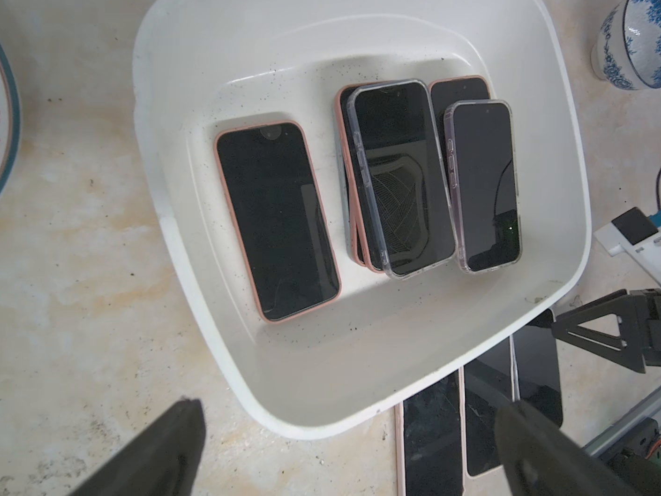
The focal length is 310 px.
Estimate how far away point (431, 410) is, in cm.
31.6
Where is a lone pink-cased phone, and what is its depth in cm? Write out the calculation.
Location: (276, 220)
Opposite edges: (236, 229), (322, 208)
Apparent span = sqrt((322 - 236)^2 + (229 - 208)^2) = 89 px
Actual span: about 7.2 cm
Distance from the camera = focal length * actual span / apparent span = 310 * 7.2 / 89 = 25.1 cm
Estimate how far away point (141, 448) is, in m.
0.069
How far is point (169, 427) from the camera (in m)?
0.076
